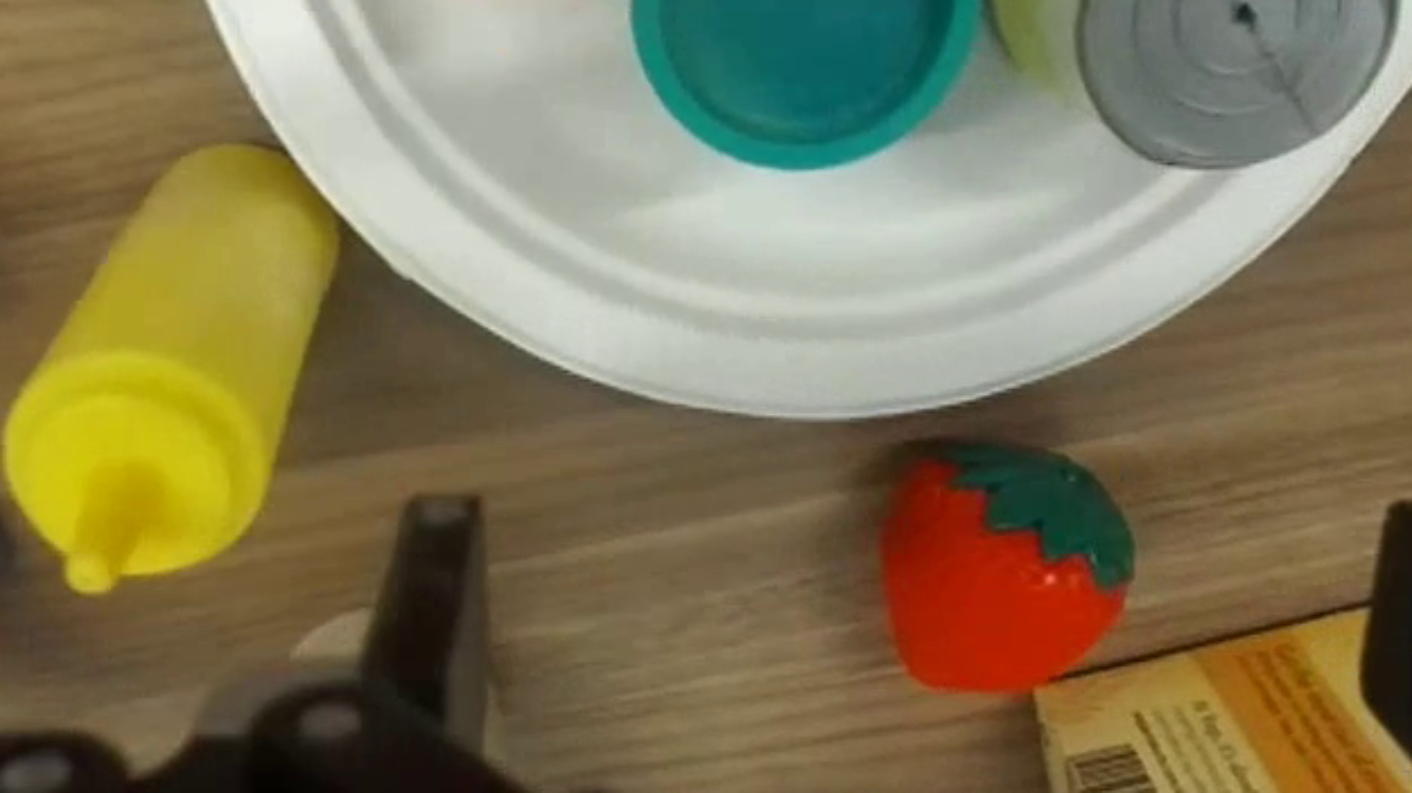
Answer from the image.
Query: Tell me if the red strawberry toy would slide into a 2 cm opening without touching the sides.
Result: No
